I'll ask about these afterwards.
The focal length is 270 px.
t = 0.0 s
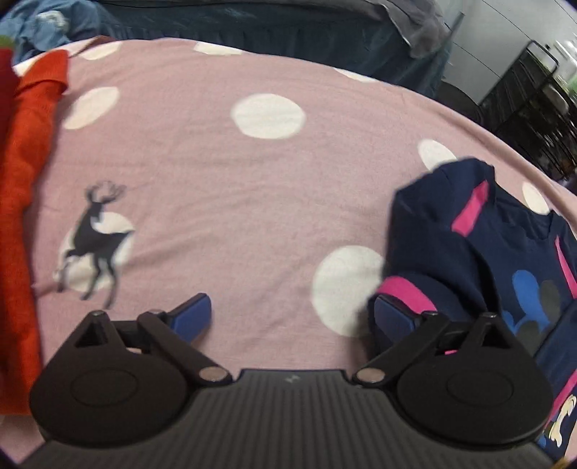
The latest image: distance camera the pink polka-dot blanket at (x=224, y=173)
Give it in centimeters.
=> 21 centimetres.
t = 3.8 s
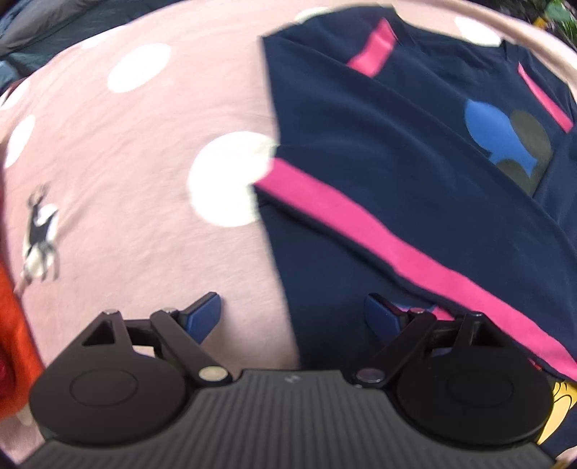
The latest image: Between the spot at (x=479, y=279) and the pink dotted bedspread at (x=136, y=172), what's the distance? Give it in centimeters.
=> 27 centimetres.
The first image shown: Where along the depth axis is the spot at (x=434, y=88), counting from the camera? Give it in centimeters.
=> 71 centimetres.
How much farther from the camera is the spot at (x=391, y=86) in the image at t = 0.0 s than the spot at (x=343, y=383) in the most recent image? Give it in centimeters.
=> 27 centimetres.
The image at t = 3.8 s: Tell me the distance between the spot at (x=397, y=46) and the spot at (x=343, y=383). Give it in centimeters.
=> 27 centimetres.
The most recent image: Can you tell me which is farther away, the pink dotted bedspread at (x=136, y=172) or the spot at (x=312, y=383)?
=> The pink dotted bedspread at (x=136, y=172).
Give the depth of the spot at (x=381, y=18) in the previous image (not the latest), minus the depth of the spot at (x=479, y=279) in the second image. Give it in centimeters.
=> 31 centimetres.
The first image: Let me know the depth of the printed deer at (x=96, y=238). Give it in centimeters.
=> 17 centimetres.
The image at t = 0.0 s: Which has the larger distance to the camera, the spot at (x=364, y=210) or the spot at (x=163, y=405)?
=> The spot at (x=364, y=210).
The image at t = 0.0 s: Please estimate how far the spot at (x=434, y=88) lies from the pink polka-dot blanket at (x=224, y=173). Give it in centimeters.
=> 85 centimetres.
